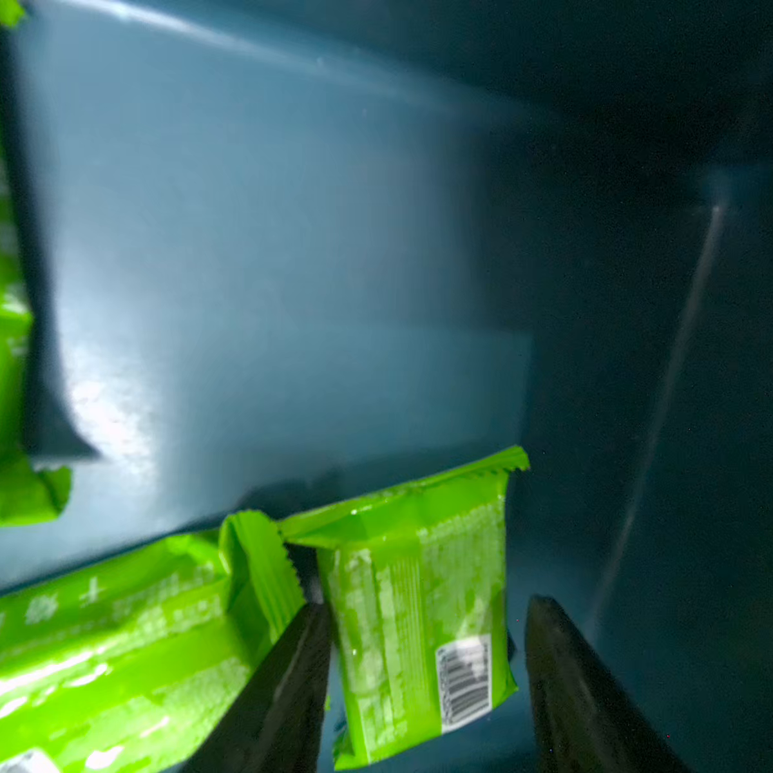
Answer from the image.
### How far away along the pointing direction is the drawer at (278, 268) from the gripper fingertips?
2.0 centimetres.

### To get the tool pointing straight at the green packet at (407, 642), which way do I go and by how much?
0.4 centimetres left; 0.5 centimetres down.

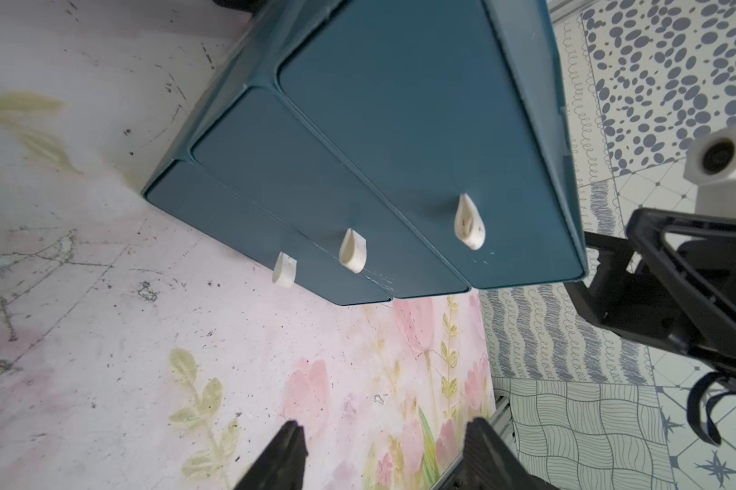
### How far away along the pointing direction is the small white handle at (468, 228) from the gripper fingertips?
7.0 centimetres.

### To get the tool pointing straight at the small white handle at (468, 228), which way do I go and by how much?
3.8 centimetres right; 3.9 centimetres up.

